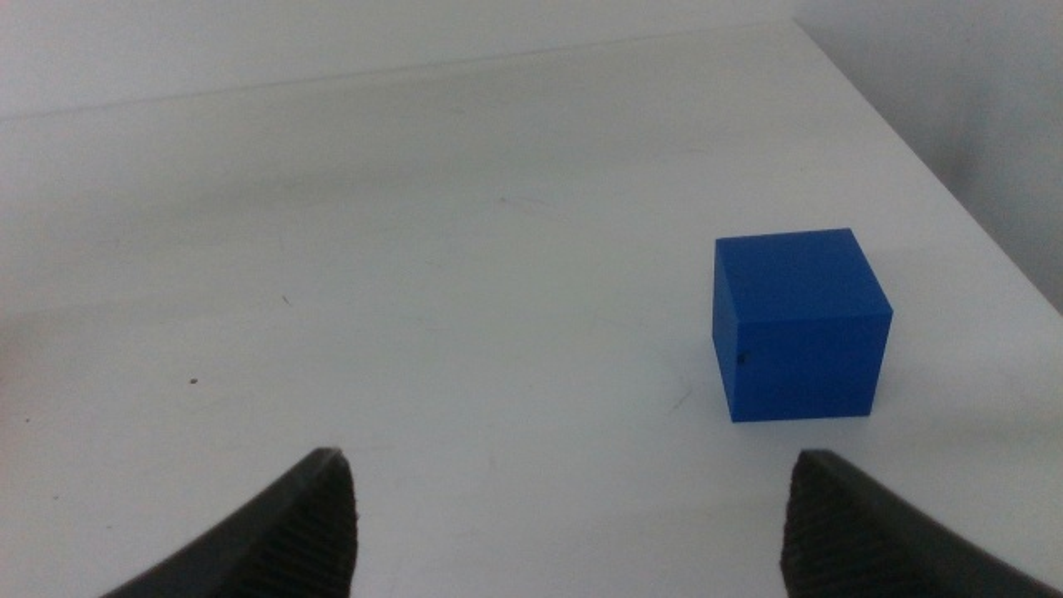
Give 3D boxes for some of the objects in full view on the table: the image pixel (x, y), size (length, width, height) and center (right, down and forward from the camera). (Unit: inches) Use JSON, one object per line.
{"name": "blue cube", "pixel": [801, 321], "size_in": [2.1, 1.9, 2.0], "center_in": [3.8, 0.5, 11.2]}

